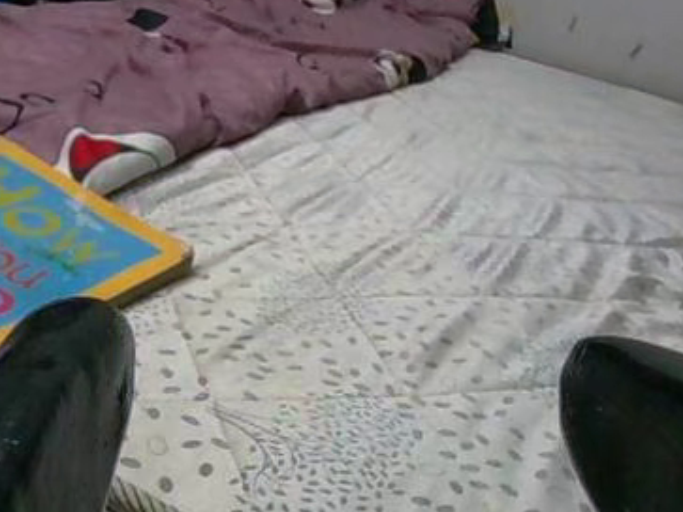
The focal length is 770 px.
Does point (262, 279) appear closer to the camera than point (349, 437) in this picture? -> No.
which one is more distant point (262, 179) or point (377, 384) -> Point (262, 179).
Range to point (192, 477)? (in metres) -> Around 0.294 meters.
